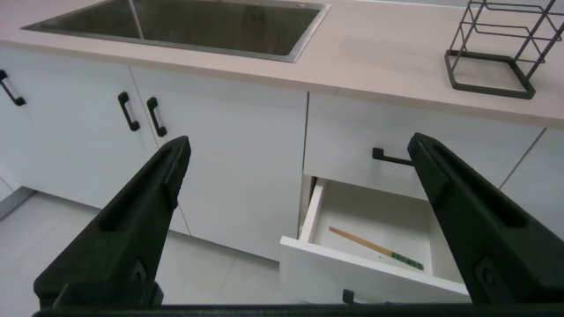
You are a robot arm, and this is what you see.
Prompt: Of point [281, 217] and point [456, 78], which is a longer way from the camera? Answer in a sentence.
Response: Of point [281, 217] and point [456, 78], the more remote from the camera is point [281, 217].

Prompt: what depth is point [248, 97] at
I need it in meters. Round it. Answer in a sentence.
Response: Point [248, 97] appears at a camera distance of 0.56 metres.

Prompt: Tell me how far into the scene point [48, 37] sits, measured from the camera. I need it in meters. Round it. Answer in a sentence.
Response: In camera coordinates, point [48, 37] has a depth of 0.65 metres.

